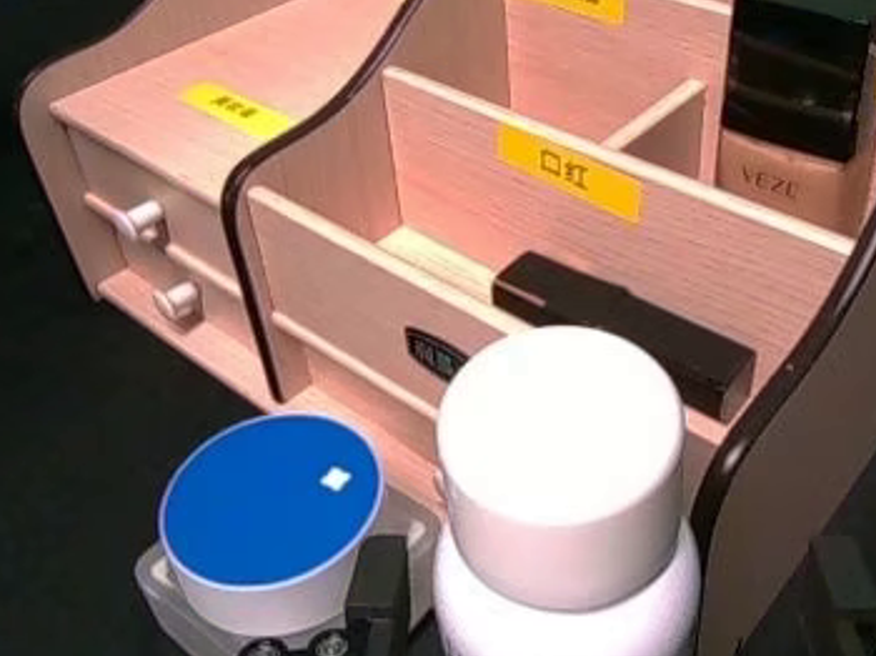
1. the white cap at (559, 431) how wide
roughly 33 millimetres
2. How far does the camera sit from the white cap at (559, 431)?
roughly 140 millimetres
